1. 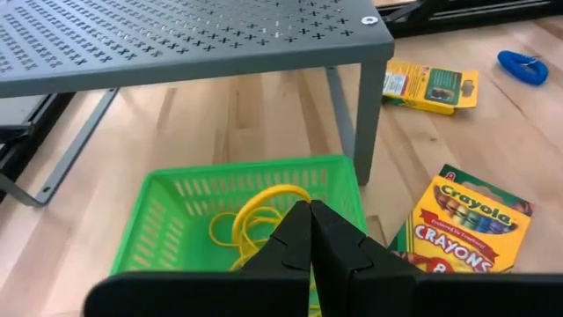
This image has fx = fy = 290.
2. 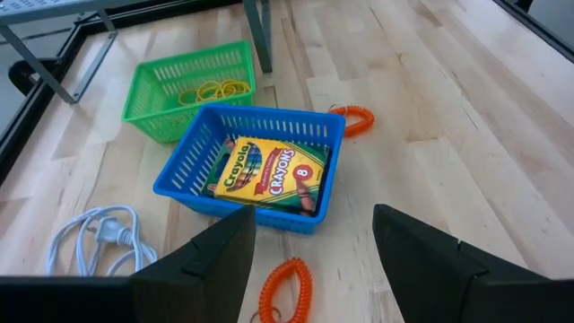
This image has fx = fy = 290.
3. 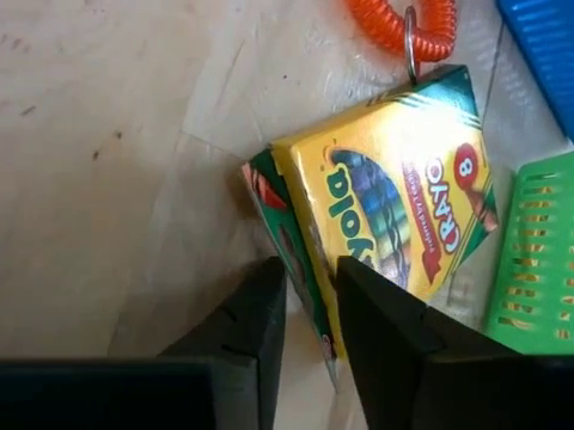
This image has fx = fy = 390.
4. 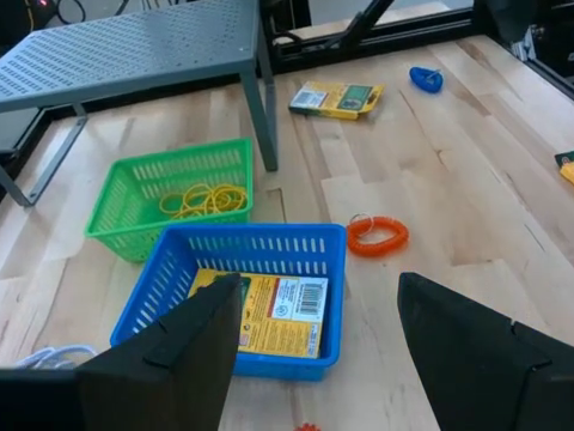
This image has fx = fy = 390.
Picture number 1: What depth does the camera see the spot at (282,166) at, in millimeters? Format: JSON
{"value_mm": 207}
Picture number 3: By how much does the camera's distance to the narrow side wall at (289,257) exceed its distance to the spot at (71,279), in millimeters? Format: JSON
{"value_mm": 26}
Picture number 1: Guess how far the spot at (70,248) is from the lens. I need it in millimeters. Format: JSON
{"value_mm": 243}
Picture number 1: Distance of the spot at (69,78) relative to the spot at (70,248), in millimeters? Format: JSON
{"value_mm": 157}
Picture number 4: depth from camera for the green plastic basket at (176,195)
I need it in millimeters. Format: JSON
{"value_mm": 431}
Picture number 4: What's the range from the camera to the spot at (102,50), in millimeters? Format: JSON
{"value_mm": 435}
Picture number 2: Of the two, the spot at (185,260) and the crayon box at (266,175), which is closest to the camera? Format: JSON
{"value": "spot at (185,260)"}
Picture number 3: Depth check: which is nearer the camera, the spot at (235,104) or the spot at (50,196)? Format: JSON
{"value": "spot at (50,196)"}
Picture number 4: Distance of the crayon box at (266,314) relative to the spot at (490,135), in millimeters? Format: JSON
{"value_mm": 329}
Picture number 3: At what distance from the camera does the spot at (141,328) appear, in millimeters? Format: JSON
{"value_mm": 87}
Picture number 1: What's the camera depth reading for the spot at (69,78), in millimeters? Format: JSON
{"value_mm": 165}
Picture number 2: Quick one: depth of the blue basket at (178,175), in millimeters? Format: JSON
{"value_mm": 274}
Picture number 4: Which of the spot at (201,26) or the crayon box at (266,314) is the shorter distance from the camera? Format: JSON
{"value": "crayon box at (266,314)"}
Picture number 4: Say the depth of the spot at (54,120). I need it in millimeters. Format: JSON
{"value_mm": 635}
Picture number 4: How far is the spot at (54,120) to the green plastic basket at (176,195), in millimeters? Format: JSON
{"value_mm": 357}
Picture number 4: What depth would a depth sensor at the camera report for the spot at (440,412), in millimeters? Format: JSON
{"value_mm": 84}
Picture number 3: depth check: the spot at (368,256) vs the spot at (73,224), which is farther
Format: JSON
{"value": "spot at (368,256)"}
